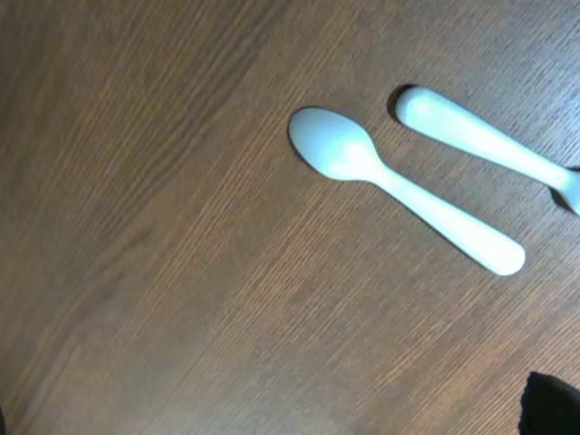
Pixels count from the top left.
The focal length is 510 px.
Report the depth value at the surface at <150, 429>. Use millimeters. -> 371 millimeters
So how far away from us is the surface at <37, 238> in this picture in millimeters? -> 321 millimeters
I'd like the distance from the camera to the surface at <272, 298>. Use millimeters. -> 330 millimeters
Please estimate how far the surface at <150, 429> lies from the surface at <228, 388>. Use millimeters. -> 72 millimeters
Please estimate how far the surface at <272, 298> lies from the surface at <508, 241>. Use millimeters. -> 145 millimeters
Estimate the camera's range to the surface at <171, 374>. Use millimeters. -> 354 millimeters
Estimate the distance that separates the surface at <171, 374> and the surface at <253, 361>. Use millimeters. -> 60 millimeters
